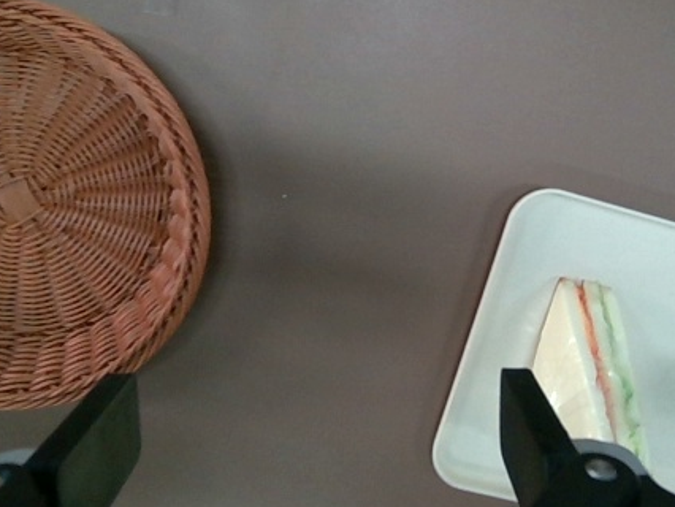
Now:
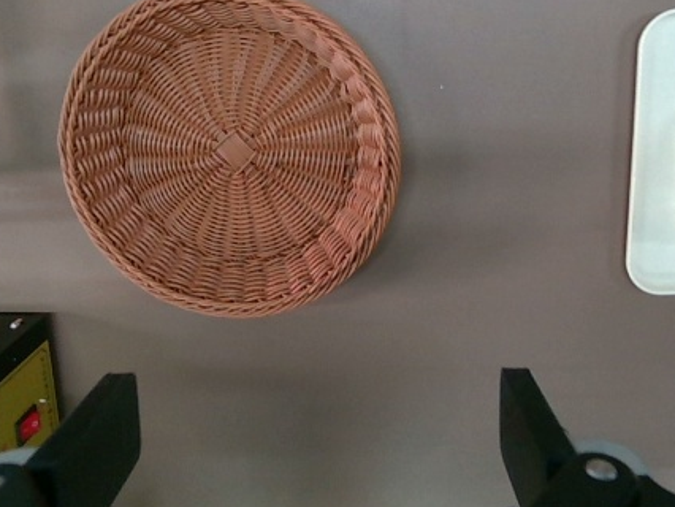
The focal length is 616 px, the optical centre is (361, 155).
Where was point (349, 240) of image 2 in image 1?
[120, 344]
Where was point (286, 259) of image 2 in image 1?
[44, 341]
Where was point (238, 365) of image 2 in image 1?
out of view
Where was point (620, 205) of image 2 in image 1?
[444, 379]
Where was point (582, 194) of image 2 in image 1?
[407, 356]
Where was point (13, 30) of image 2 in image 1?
out of view
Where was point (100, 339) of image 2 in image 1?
out of view
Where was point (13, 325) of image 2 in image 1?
out of view
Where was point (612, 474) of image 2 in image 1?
on the gripper
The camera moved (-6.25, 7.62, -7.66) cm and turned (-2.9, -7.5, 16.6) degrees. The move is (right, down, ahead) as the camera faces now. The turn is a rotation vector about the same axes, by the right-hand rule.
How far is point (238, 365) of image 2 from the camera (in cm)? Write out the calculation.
In image 1: out of view, so can't triangulate
Depth ≈ 62.4 cm
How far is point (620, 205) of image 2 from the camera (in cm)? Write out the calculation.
In image 1: (444, 379)
Lens distortion: small
With the camera's turn undone = (444, 379) rotated by (2.9, 7.5, -16.6) degrees = (583, 306)
Disparity in y = 306 − 205 = 101 px
Pixels from centre = 306 − 155 = 151 px
Depth = (focal length × move down − pixels from centre × move ahead) / disparity = (616 × 7.62 − 151 × (-7.66)) / 101 = (4693.92 − (-1156.66)) / 101 = 5850.58 / 101 = 57.9 cm
